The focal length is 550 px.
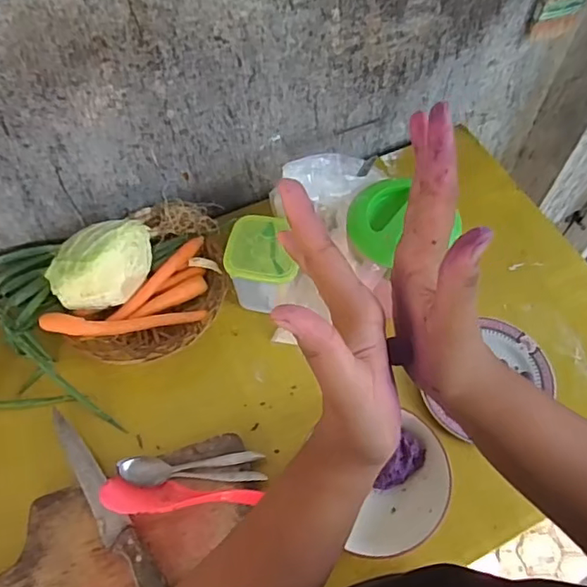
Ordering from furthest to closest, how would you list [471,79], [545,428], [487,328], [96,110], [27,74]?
[471,79] → [487,328] → [96,110] → [27,74] → [545,428]

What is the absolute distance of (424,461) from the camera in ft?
2.102

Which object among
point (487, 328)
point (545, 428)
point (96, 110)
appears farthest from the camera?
point (487, 328)

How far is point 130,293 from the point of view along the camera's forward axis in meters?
0.765

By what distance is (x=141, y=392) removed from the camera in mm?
717

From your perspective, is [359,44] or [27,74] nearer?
[27,74]

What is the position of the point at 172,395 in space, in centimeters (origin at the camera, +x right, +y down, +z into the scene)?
(-15.4, 13.5, 71.3)

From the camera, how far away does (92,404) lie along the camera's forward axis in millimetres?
714

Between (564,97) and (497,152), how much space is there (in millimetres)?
159

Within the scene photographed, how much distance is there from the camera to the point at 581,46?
97.0 centimetres

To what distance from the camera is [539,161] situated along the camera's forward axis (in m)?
1.170

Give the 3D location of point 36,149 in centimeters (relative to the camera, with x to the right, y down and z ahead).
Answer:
(-29.4, -16.3, 67.5)

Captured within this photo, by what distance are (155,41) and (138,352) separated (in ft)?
1.223

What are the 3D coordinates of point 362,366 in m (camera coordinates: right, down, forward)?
(0.034, 0.036, 0.262)

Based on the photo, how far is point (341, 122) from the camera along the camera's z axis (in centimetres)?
87.4

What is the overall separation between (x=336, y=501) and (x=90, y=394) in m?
0.515

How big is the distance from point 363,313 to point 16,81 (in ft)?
1.673

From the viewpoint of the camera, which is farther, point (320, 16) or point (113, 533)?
point (320, 16)

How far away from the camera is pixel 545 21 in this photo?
888 millimetres

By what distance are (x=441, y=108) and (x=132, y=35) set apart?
45.8 centimetres

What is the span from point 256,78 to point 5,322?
0.452 metres

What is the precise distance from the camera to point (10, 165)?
677 millimetres

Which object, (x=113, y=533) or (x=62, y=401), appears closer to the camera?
(x=113, y=533)
